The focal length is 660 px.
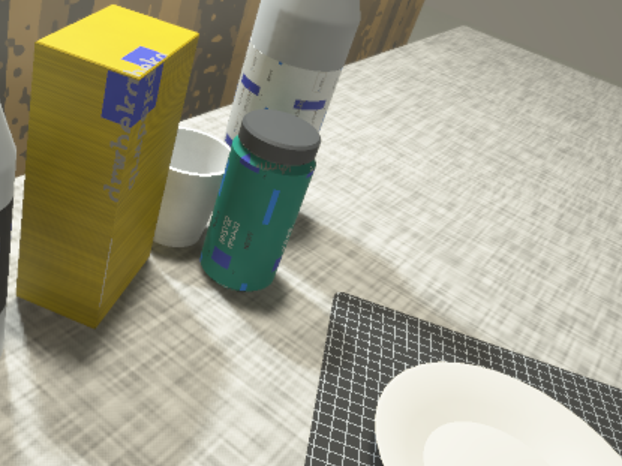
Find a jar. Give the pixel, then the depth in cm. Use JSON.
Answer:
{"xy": [260, 198], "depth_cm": 45.1}

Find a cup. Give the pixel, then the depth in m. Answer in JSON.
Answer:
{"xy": [191, 189], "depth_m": 0.482}

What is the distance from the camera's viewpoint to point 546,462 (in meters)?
0.46

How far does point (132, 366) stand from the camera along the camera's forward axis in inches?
15.95

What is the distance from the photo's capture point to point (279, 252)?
49.1 centimetres

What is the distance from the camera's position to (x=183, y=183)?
0.48m

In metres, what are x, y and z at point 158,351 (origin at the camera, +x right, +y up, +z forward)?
(-0.101, -0.078, 0.423)

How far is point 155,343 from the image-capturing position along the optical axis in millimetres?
428

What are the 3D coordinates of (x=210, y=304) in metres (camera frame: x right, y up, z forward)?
(-0.074, -0.053, 0.479)

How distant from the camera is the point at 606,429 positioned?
512mm

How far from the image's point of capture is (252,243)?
47.1 centimetres

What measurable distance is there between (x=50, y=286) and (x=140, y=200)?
8.3cm

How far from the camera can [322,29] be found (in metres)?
0.48
